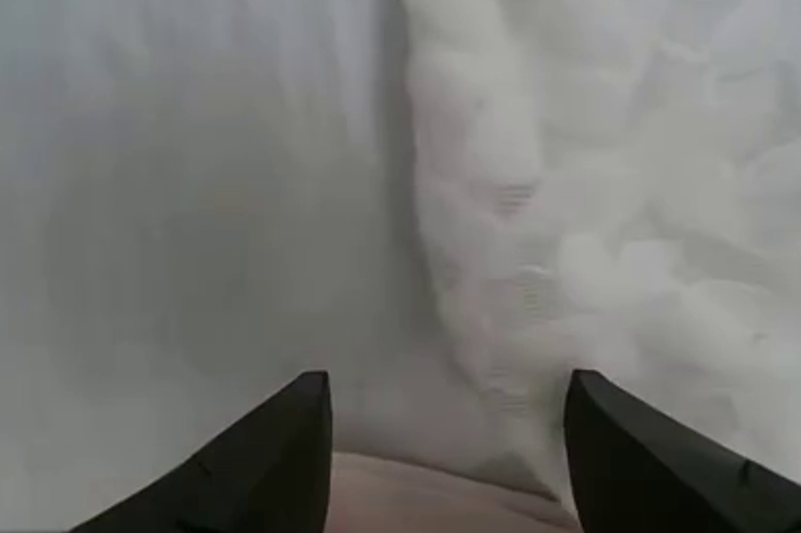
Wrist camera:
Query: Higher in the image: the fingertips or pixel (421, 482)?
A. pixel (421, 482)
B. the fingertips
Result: B.
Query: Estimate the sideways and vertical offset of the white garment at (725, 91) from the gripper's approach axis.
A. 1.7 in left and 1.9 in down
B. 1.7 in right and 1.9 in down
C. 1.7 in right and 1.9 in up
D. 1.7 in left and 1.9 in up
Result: C.
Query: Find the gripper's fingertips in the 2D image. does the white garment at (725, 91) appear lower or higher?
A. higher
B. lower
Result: A.
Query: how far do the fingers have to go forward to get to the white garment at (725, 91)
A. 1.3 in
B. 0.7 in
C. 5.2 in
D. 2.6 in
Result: B.
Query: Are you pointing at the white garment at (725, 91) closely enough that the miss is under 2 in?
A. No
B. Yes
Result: A.
